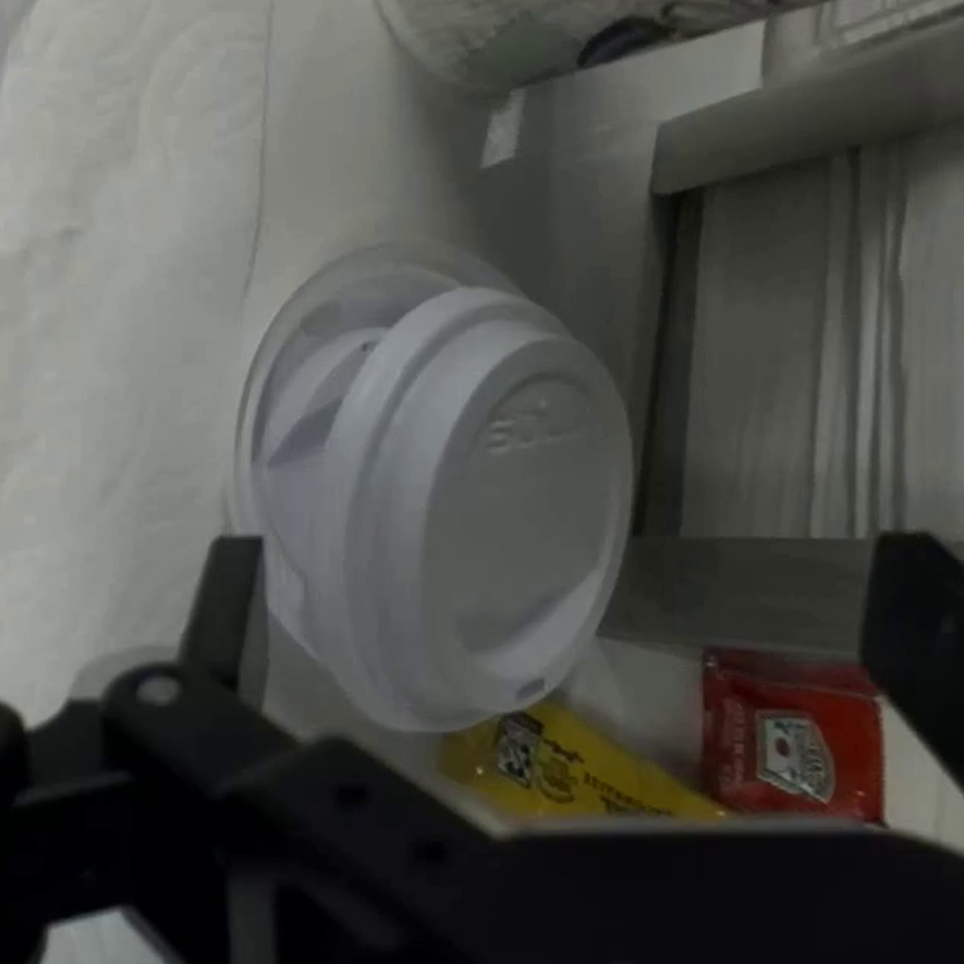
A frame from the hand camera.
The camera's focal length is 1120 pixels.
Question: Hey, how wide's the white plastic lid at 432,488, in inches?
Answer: Around 2.9 in, I'd say.

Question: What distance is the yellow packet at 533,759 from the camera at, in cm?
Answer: About 24.7 cm.

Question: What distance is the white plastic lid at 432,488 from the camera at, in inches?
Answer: Looks like 7.0 in.

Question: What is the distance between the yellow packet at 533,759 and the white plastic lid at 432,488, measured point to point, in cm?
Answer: Around 9.7 cm, point to point.

